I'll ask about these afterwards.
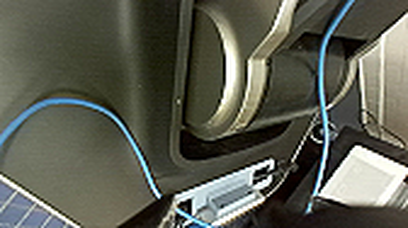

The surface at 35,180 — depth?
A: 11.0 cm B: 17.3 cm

B

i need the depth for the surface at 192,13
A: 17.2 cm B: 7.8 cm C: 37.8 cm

A

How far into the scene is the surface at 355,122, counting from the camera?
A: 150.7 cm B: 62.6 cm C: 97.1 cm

A

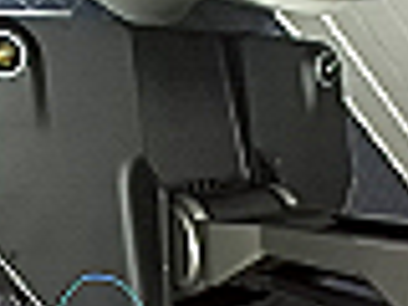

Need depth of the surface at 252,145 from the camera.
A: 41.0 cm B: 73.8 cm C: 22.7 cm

B

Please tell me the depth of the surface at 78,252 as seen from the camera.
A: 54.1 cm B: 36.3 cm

A

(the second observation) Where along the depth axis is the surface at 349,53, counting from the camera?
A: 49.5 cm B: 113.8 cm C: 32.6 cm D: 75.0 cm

B

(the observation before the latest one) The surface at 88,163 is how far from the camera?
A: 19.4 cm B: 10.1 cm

A

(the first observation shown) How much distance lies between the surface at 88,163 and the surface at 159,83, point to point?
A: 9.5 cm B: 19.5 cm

A

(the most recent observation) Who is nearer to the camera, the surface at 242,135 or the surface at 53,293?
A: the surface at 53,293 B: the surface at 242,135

A

